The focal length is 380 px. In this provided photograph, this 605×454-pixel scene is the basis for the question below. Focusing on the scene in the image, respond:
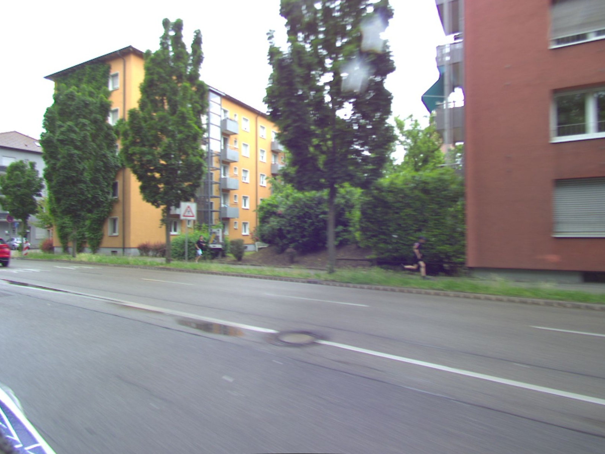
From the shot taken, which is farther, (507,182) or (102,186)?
(102,186)

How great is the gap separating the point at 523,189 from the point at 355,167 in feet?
17.4

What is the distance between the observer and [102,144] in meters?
25.5

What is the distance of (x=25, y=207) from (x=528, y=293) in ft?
116

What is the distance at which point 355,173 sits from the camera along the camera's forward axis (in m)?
12.2

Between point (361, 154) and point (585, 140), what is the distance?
20.7ft

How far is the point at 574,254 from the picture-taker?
35.6 ft

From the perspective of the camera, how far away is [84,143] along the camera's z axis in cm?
2342

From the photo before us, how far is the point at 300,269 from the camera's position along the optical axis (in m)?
16.8

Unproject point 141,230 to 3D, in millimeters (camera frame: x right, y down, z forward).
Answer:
(-12433, 293, 29126)

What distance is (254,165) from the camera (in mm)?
42374

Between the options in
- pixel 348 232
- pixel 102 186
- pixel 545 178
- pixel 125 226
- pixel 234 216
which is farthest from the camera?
pixel 234 216

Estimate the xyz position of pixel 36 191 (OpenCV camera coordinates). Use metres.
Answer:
(-20.71, -2.70, 29.27)

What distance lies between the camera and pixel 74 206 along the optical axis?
23905 mm

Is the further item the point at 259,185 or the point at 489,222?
the point at 259,185

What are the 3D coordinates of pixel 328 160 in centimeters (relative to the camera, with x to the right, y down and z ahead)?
(85, -212, 1238)

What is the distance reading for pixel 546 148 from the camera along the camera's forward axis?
1125 centimetres

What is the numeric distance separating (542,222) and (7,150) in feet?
197

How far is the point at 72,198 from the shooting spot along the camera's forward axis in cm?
2430

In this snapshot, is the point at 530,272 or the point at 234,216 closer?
the point at 530,272

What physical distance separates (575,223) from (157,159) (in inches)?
641

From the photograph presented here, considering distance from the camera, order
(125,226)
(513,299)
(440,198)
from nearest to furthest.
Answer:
1. (513,299)
2. (440,198)
3. (125,226)

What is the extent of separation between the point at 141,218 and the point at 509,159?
25.7m
